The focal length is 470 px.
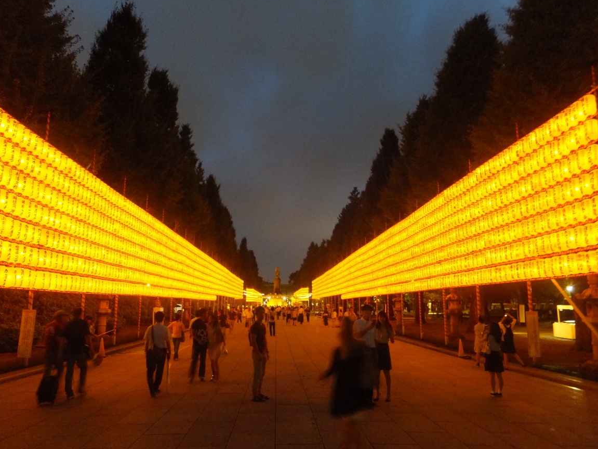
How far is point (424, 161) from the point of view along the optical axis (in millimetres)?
28650

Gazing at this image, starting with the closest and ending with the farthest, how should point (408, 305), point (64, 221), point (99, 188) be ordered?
point (64, 221) → point (99, 188) → point (408, 305)

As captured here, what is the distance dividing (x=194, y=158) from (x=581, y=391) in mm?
46953

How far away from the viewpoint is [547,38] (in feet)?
56.9

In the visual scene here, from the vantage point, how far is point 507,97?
1823 cm

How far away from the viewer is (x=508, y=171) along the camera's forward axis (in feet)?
44.5

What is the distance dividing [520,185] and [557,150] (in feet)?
5.96

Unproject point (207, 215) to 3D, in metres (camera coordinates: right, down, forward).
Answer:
(-9.69, -0.92, 50.06)

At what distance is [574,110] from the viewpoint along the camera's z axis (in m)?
10.7

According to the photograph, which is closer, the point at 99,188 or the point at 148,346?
the point at 148,346

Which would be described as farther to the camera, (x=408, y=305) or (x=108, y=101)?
(x=408, y=305)

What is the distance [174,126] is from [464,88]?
23.9 m

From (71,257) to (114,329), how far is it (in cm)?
625

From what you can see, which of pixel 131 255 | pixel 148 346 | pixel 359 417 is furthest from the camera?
pixel 131 255

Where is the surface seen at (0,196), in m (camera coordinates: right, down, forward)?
(-6.62, -0.61, 10.51)

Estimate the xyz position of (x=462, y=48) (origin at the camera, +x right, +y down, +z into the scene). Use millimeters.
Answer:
(9569, -10318, 27711)

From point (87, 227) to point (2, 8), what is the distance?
748 centimetres

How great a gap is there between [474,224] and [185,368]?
34.7ft

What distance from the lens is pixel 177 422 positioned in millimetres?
7393

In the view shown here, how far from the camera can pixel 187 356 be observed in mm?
17744

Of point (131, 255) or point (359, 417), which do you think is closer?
point (359, 417)

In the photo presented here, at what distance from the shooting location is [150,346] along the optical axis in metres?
9.51

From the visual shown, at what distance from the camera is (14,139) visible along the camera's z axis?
11002 millimetres
